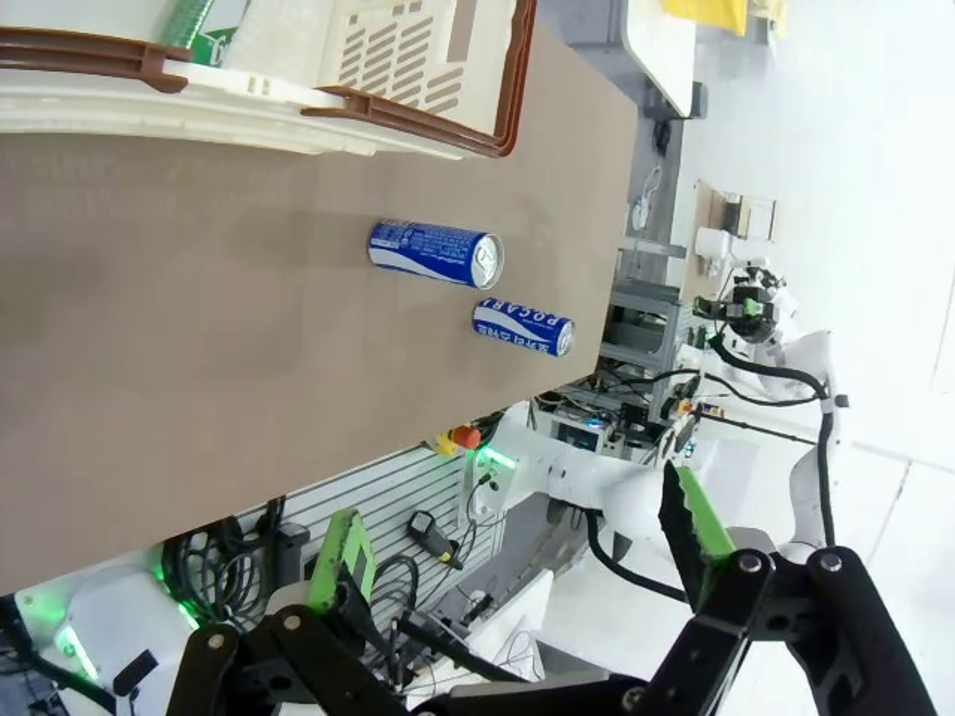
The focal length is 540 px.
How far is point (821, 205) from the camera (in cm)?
363.5
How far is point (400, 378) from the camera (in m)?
0.634
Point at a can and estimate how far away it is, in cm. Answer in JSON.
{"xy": [452, 254], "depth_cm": 47.8}
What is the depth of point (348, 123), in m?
0.251
